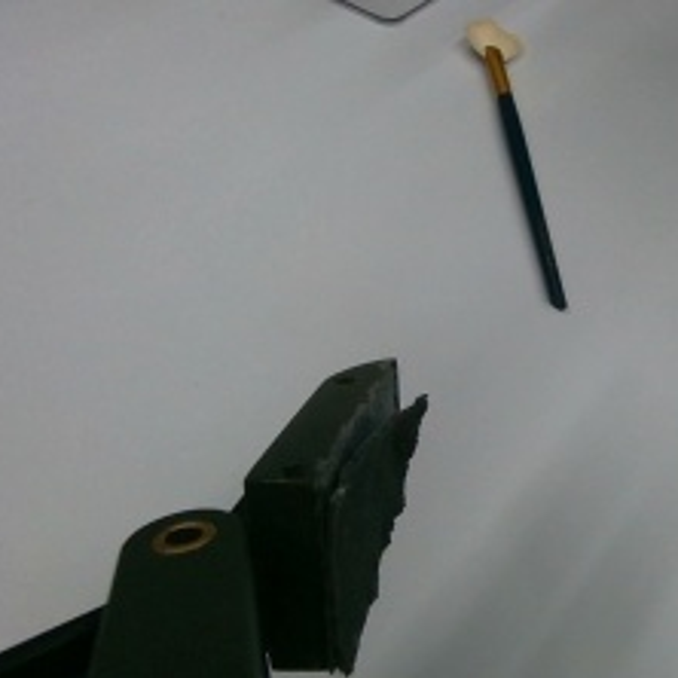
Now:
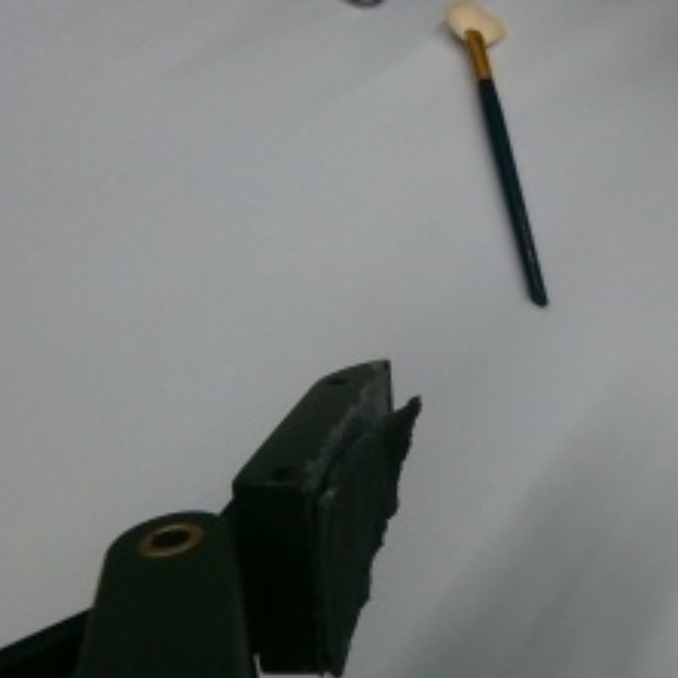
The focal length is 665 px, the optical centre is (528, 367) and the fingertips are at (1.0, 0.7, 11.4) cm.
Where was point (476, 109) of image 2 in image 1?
[496, 121]
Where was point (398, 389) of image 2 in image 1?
[405, 388]
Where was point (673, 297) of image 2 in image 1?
out of view
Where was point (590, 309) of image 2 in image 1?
[603, 314]
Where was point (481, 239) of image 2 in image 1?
[499, 245]
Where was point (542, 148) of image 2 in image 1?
[559, 159]
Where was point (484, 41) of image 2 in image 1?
[503, 57]
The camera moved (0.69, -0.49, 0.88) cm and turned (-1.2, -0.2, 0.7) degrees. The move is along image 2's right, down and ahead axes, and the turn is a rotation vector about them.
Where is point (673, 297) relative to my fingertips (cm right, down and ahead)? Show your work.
Match in image 1: out of view, so can't triangulate
Depth ≈ 22.4 cm
Right of the camera = (x − centre x) × depth ÷ focal length = (673 − 528) × 22.4 ÷ 665 = 4.9 cm
Down from the camera = (y − centre y) × depth ÷ focal length = (297 − 367) × 22.4 ÷ 665 = -2.4 cm
Offset = (right, down, depth) − fingertips = (4.9, -2.4, 22.4) − (1.0, 0.7, 11.4) = (3.9, -3.1, 11.0) cm
Is that point where the fingertips would close? no
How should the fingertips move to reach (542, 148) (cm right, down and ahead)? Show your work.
Match in image 1: (559, 159)
Lens distortion: small
Without the rotation = (559, 159) rotated by (1.2, 0.2, -0.7) degrees = (559, 143)
Shift in x = 559 − 542 = 17 px
Pixels from centre = 559 − 528 = 31 px
Depth = (focal length × move right − pixels from centre × move ahead) ÷ shift = (665 × 0.69 − 31 × 0.88) ÷ 17 = (458.85 − 27.28) ÷ 17 = 431.57 ÷ 17 = 25.4 cm
Right of the camera = (x − centre x) × depth ÷ focal length = (542 − 528) × 25.4 ÷ 665 = 0.5 cm
Down from the camera = (y − centre y) × depth ÷ focal length = (148 − 367) × 25.4 ÷ 665 = -8.4 cm
Offset = (right, down, depth) − fingertips = (0.5, -8.4, 25.4) − (1.0, 0.7, 11.4) = (-0.5, -9.1, 14.0) cm
Is that point where the fingertips would close? no
